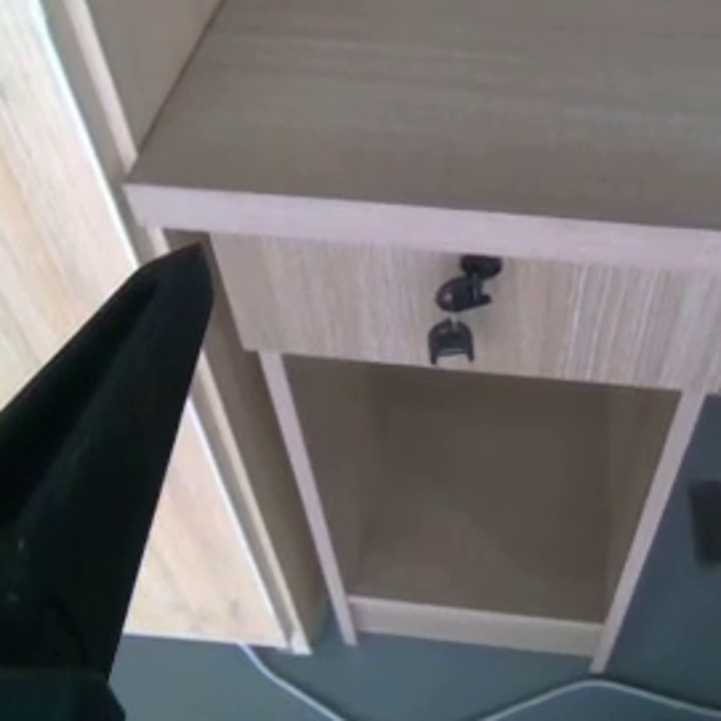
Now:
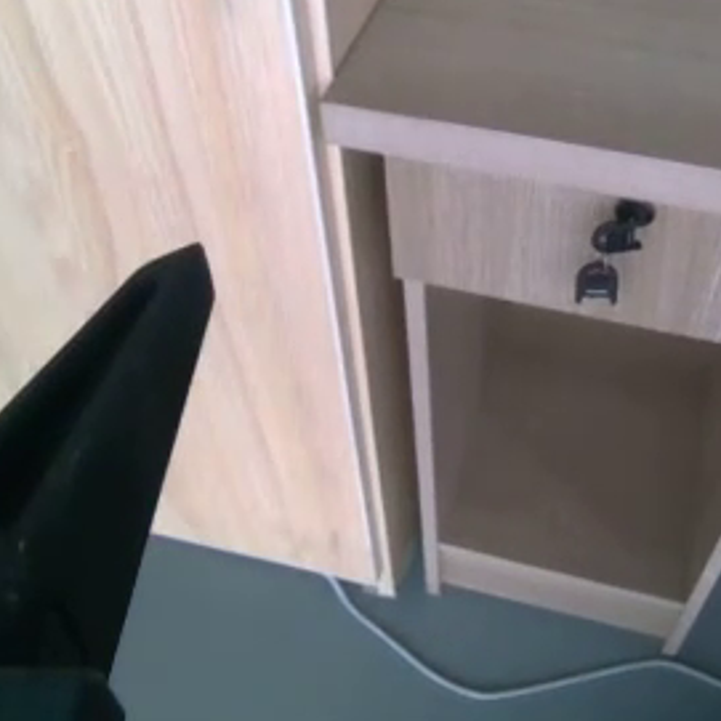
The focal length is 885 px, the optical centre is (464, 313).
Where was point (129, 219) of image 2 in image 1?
out of view
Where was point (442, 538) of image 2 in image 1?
[351, 591]
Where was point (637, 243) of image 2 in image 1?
[486, 297]
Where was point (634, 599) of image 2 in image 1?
[554, 626]
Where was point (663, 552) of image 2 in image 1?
[577, 577]
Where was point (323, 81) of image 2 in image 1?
[126, 159]
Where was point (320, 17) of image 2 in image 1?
[109, 92]
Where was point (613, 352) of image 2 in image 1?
hidden
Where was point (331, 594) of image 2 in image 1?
[244, 661]
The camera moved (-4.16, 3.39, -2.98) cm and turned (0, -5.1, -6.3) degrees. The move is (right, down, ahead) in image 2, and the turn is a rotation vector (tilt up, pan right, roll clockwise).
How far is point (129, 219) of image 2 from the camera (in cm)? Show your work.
Same point in image 1: out of view, so can't triangulate
Estimated depth ≈ 57.5 cm
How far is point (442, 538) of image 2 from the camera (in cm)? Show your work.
Same point in image 1: (351, 591)
Lens distortion: small
Without the rotation = (351, 591) rotated by (0, 5.1, 6.3) degrees = (401, 579)
Shift in x = 401 − 442 = -41 px
Pixels from centre = 401 − 464 = -63 px
Depth = (focal length × move right − pixels from centre × move ahead) / shift = (885 × (-4.16) − (-63) × (-2.98)) / (-41) = (-3681.6 − 187.74) / (-41) = -3869.34 / (-41) = 94.4 cm
